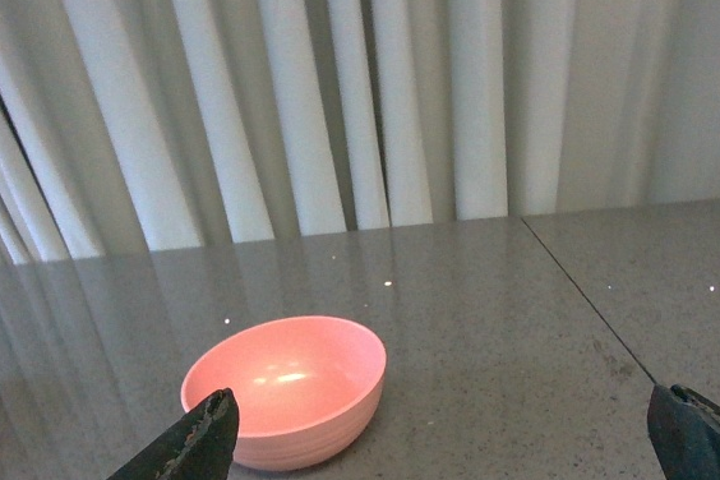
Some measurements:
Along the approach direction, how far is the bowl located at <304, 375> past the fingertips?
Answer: About 24.0 cm
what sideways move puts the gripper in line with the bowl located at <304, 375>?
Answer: Left: 7.4 cm
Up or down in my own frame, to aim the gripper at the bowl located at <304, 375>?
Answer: Down
